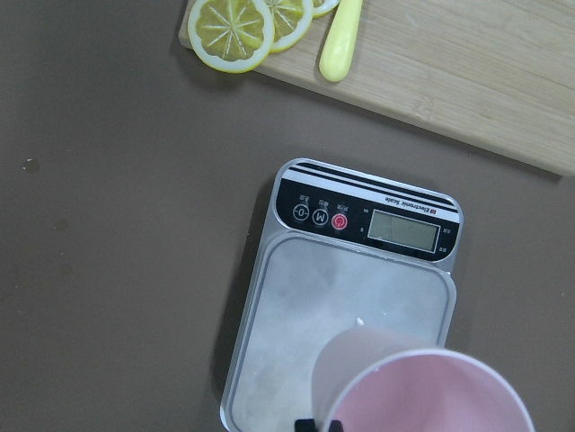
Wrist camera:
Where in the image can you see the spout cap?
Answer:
Not found
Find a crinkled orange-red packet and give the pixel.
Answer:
No crinkled orange-red packet in view
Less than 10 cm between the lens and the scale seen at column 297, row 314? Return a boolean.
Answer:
False
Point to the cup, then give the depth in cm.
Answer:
column 422, row 396, 22.1 cm
